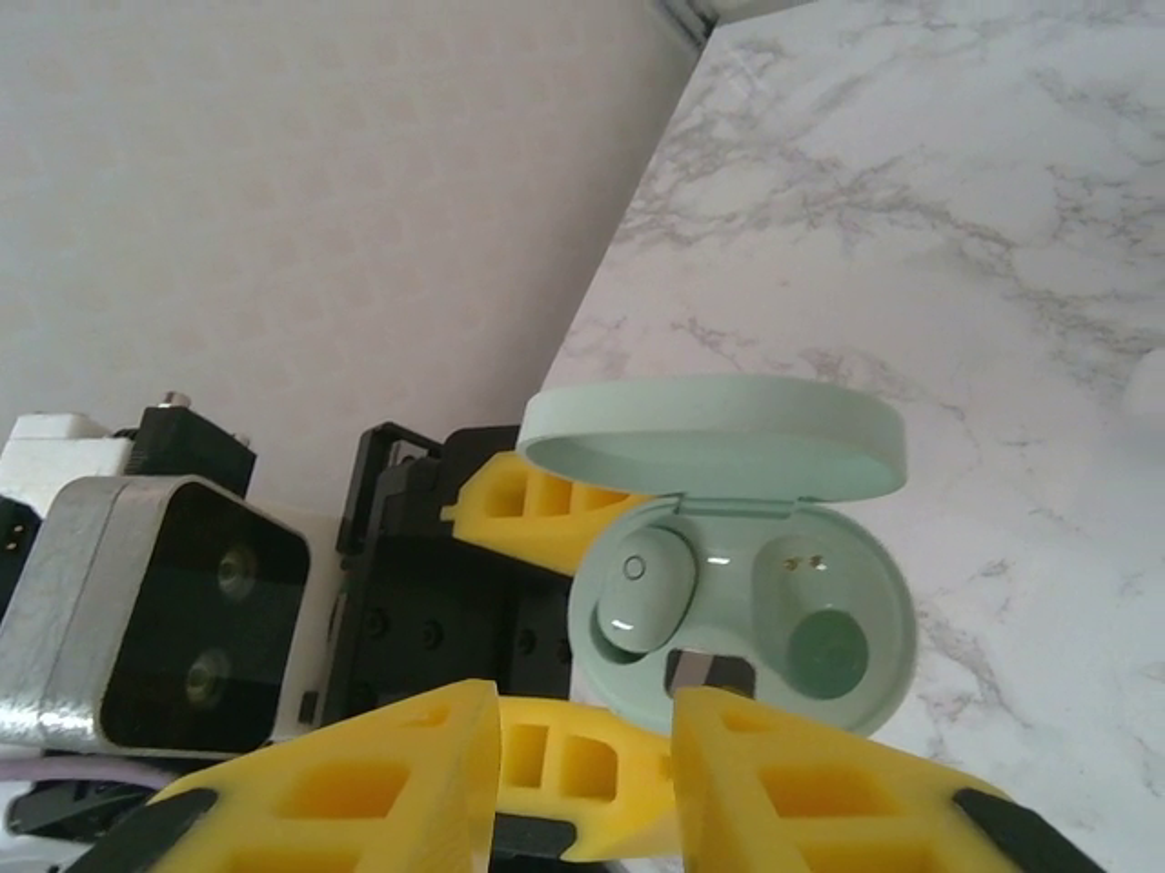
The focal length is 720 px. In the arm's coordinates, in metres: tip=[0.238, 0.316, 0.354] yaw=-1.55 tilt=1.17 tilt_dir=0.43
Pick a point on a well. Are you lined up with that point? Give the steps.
Well: pixel (829, 641)
Spot straight below the gripper: (1144, 837)
Error right in the picture ≈ 0.019 m (as if seen from straight overhead; perspective puts the point's pixel left of the landing spot)
Error up in the picture ≈ 0.013 m
Picture right, in the arm's axes = (cos(yaw), sin(yaw)) = (cos(-1.55), sin(-1.55)) = (0.021, -1.000)
Picture up, in the arm's axes = (-sin(yaw), cos(yaw)) = (1.000, 0.021)
Move = error right · picture right + error up · picture up = 0.019 · (0.021, -1.000) + 0.013 · (1.000, 0.021) = (0.013, -0.019) m
Goal = tip + move = (0.238, 0.316) + (0.013, -0.019) = (0.251, 0.297) m
Distance to move = √(0.013² + (-0.019)²) = 0.023 m
Lined up (within 0.02 m)? 0.023 ≥ 0.02, so no
